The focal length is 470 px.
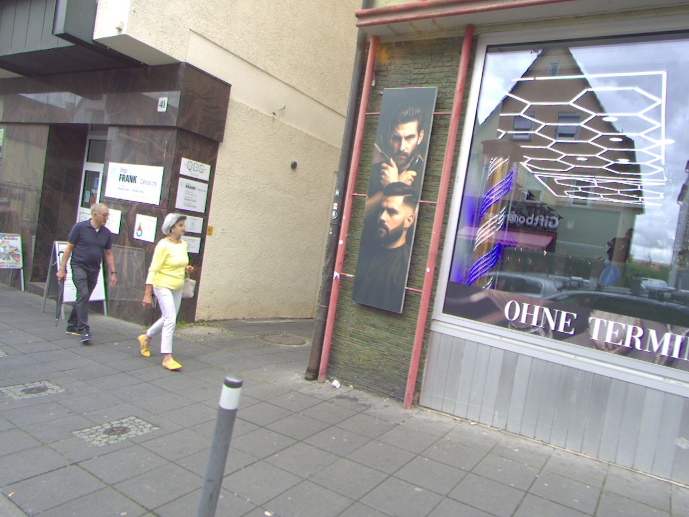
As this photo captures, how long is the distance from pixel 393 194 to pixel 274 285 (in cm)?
481

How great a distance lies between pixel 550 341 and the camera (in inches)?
148

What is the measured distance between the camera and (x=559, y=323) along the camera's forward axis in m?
3.74

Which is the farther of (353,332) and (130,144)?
(130,144)

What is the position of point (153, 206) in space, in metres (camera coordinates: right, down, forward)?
(-2.74, -0.72, 7.03)

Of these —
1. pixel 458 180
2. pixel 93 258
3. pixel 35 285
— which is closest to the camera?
pixel 458 180

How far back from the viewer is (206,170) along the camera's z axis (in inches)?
291

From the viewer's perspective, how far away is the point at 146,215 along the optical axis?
23.6ft

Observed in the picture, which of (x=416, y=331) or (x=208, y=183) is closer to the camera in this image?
(x=416, y=331)

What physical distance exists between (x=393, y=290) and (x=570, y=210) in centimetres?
940

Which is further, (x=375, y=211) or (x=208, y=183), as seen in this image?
(x=208, y=183)

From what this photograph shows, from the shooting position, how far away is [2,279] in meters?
9.87

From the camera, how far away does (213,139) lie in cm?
732

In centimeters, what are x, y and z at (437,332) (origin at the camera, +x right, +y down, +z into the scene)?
(89, 68, 438)

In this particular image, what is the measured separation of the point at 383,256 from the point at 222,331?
373cm

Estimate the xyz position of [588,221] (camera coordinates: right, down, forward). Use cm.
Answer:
(633, -93, 1168)

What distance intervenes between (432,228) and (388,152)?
34.6 inches

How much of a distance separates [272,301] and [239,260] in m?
1.18

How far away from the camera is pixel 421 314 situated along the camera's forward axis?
432 centimetres

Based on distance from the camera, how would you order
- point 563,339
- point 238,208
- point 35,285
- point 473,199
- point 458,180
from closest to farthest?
point 563,339 < point 458,180 < point 473,199 < point 238,208 < point 35,285

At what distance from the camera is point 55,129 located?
9.18 metres

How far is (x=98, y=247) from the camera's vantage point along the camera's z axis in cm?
619

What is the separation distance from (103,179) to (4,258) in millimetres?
2823
